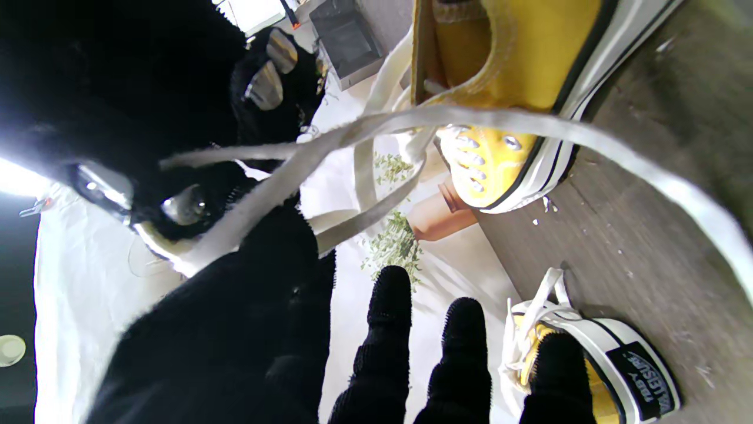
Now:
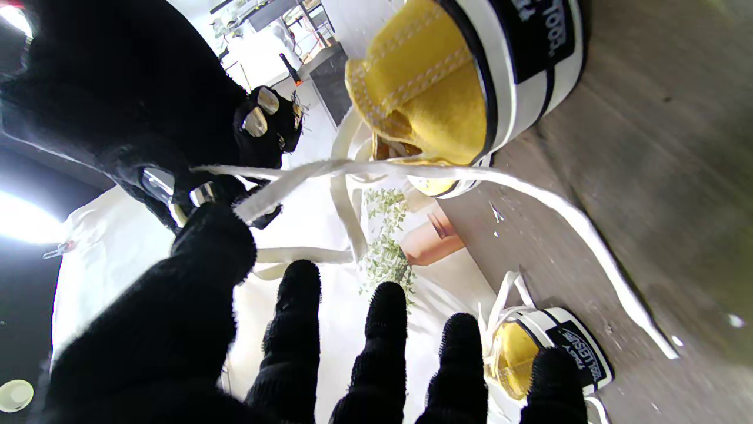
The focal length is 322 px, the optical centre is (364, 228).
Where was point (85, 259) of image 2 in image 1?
[64, 220]
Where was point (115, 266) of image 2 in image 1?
[98, 228]
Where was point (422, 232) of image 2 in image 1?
[431, 205]
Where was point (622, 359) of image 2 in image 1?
[711, 401]
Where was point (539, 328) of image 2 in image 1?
[596, 348]
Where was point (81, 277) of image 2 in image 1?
[62, 238]
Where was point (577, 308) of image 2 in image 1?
[651, 329]
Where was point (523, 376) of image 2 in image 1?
hidden
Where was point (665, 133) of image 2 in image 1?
out of view
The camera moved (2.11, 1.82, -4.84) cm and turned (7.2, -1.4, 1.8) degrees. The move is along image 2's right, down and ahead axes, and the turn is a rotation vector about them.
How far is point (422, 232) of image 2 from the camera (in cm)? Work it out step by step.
In image 1: (431, 205)
Lens distortion: small
Without the rotation = (431, 205) rotated by (-7.2, 1.4, -1.8) degrees = (439, 243)
Disparity in x = 439 - 422 = 17 px
Pixels from centre = 439 - 364 = 75 px
Depth = (focal length · move right - pixels from centre · move ahead) / disparity = (322 · 2.11 - 75 · (-4.84)) / 17 = (679.42 - (-363)) / 17 = 1042.42 / 17 = 61.3 cm
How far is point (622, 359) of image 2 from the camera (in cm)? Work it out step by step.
In image 1: (711, 401)
Lens distortion: too large to triangulate
Depth by eye ≈ 17.6 cm
